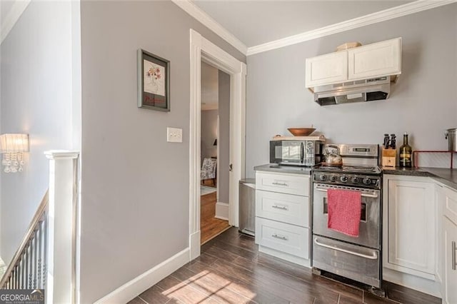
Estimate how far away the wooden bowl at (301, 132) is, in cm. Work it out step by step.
Opposite edges: (287, 129), (315, 129)
Actual size ≈ 34.4 cm
Size in the image = 315 - 287 = 28 px
Focal length ≈ 200 px
Depth = focal length · actual size / size in the image = 200 · 34.4 / 28 = 245.7 cm
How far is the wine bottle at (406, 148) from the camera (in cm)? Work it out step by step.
Opposite edges: (405, 133), (405, 167)
Actual size ≈ 35.2 cm
Size in the image = 167 - 133 = 34 px
Depth = focal length · actual size / size in the image = 200 · 35.2 / 34 = 207.1 cm
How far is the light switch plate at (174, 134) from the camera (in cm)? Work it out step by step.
Opposite edges: (166, 135), (182, 135)
Actual size ≈ 15.6 cm
Size in the image = 182 - 166 = 16 px
Depth = focal length · actual size / size in the image = 200 · 15.6 / 16 = 195.0 cm
